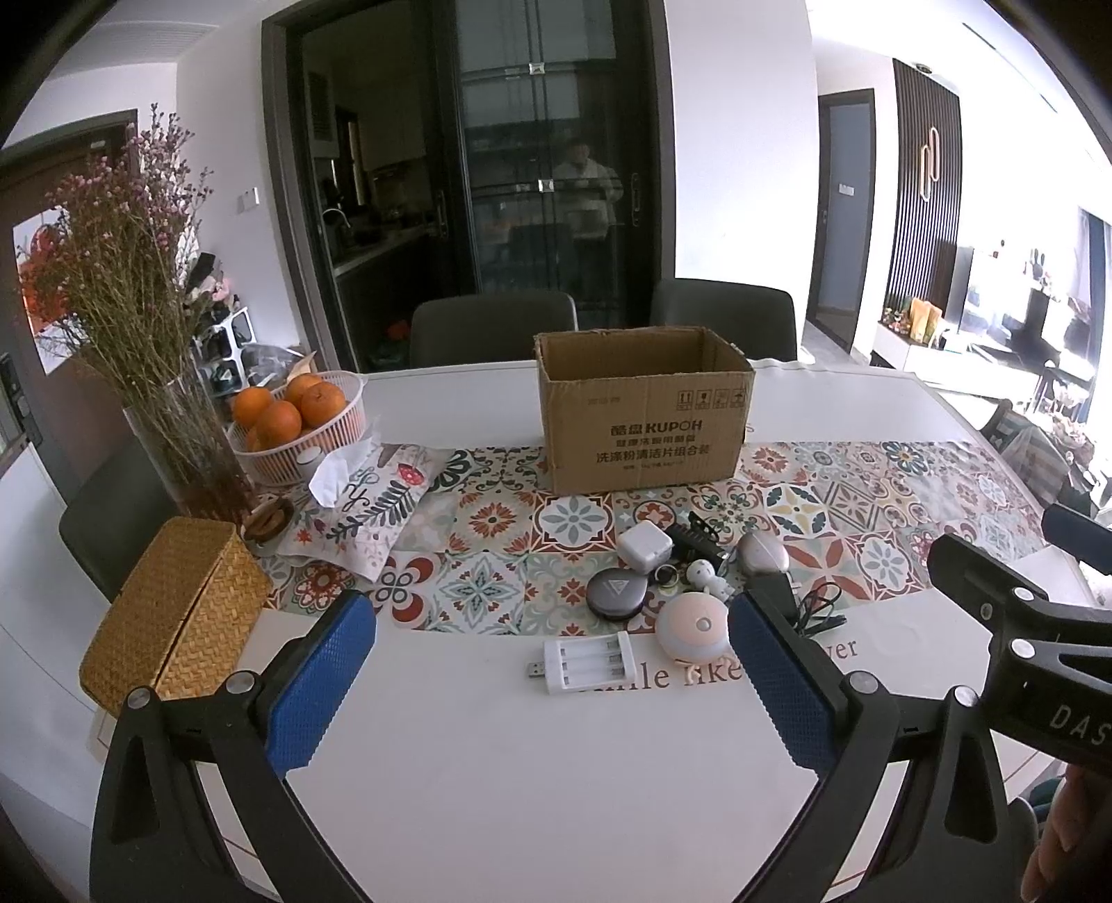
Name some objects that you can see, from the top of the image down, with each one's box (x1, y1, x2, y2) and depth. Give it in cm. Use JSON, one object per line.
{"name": "black chair", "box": [651, 279, 798, 362], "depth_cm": 90.4}
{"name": "black chair", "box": [410, 290, 578, 367], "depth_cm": 85.3}
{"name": "cardboard box", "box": [536, 326, 755, 495], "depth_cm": 43.7}
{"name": "white plastic basket", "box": [228, 371, 366, 488], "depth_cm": 53.1}
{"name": "orange fruit", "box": [284, 373, 322, 408], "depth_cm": 56.6}
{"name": "orange fruit", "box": [300, 381, 348, 429], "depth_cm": 54.6}
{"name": "orange fruit", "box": [231, 386, 274, 430], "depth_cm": 57.3}
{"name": "orange fruit", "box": [255, 400, 302, 449], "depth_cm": 50.8}
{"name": "floral tissue pack", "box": [277, 440, 452, 581], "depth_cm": 43.7}
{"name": "round pink device", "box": [655, 592, 733, 665], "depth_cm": 32.7}
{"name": "white battery charger", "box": [528, 631, 635, 694], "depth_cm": 33.9}

